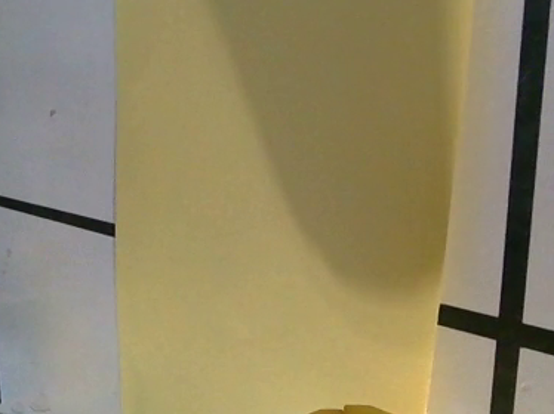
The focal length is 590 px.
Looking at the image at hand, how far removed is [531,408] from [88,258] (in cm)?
13.1

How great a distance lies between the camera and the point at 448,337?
98mm

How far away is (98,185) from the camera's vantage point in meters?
0.168

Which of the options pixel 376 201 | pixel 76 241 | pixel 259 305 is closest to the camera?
pixel 376 201

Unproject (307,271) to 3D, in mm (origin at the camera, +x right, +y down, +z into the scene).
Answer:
(6, 13, 118)

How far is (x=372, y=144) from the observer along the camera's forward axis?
104 millimetres

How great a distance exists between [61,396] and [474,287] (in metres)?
0.158

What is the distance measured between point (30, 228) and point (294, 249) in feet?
0.382

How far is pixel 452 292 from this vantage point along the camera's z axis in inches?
3.80

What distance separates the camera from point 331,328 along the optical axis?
0.116 meters

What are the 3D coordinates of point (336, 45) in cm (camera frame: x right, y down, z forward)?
(1.1, -2.9, 10.7)

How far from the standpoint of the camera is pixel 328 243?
11.4cm

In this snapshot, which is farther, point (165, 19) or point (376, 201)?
point (165, 19)

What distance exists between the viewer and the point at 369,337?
0.109 meters

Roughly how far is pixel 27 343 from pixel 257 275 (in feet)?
0.408

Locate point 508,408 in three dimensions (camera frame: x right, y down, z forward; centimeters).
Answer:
(3.8, 3.3, 9.2)

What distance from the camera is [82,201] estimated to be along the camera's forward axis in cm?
17.5

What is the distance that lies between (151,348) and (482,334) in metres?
0.096

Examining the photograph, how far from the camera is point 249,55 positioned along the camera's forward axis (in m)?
0.122

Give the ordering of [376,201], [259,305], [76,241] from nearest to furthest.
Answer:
[376,201] < [259,305] < [76,241]

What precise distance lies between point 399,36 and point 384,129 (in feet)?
0.052

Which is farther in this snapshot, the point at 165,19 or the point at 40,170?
the point at 40,170

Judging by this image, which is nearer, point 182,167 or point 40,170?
point 182,167
